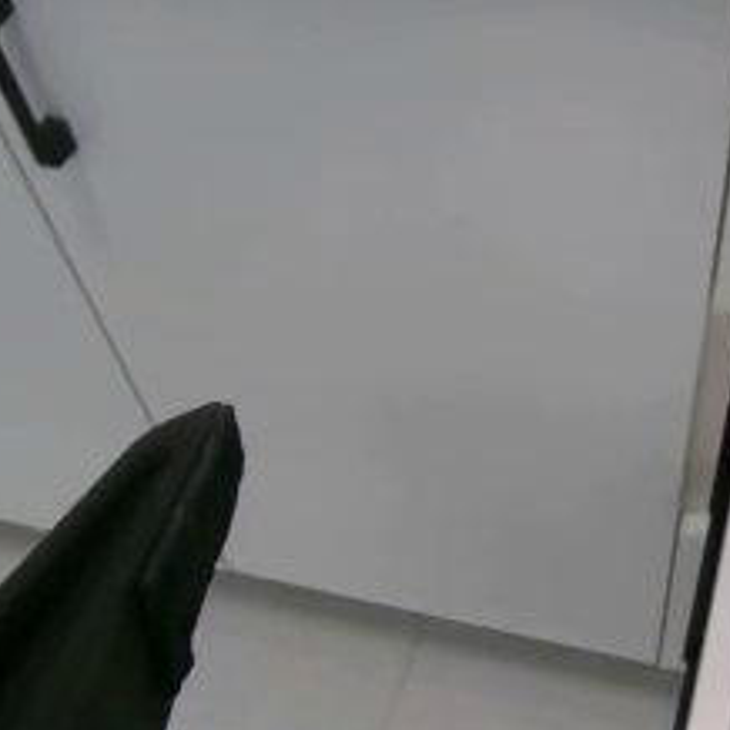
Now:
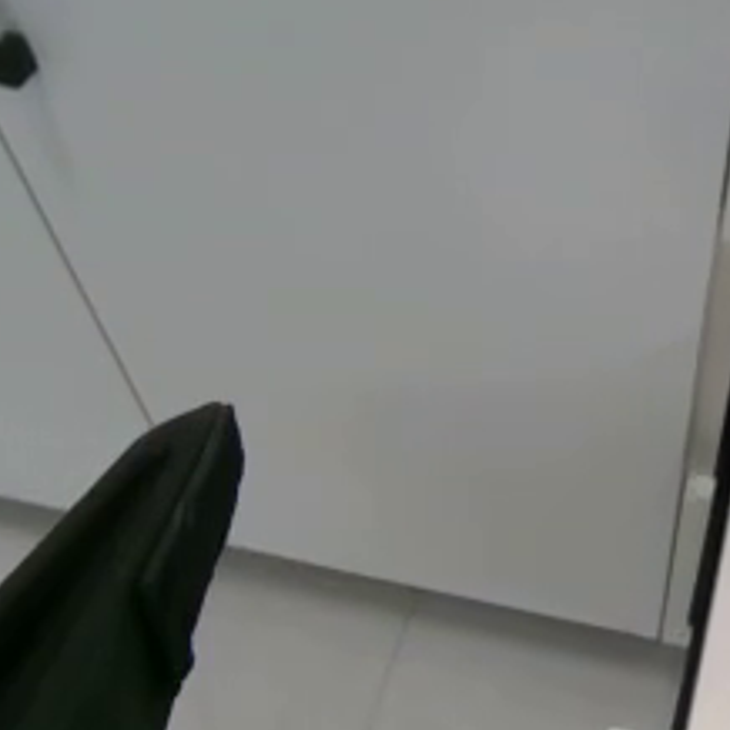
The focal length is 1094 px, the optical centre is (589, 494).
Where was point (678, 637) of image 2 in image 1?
[674, 665]
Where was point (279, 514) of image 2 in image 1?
[288, 538]
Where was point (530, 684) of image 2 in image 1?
[533, 706]
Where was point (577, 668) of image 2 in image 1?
[578, 690]
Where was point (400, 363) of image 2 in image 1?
[412, 413]
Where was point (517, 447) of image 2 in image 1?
[522, 490]
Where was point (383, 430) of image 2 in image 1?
[395, 473]
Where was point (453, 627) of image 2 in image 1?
[459, 651]
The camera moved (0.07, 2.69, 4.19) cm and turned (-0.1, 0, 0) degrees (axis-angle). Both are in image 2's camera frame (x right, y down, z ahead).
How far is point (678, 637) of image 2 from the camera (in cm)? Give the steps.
Match in image 1: (674, 665)
Lens distortion: small
Corrected for the turn = (674, 665) rotated by (0.1, 0, 0) degrees = (674, 663)
Shift in y = 663 − 637 = 26 px
Pixels from centre = 663 − 494 = 169 px
Depth = (focal length × move down − pixels from centre × move ahead) / shift = (1094 × 2.69 − 169 × 4.19) / 26 = (2942.86 − 708.11) / 26 = 2234.75 / 26 = 86.0 cm
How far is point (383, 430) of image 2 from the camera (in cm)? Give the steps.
Match in image 1: (395, 473)
Lens distortion: small
Corrected for the turn = (395, 473) rotated by (0.1, 0, 0) degrees = (395, 471)
Shift in y = 471 − 430 = 41 px
Pixels from centre = 471 − 494 = -23 px
Depth = (focal length × move down − pixels from centre × move ahead) / shift = (1094 × 2.69 − (-23) × 4.19) / 41 = (2942.86 − (-96.37)) / 41 = 3039.23 / 41 = 74.1 cm
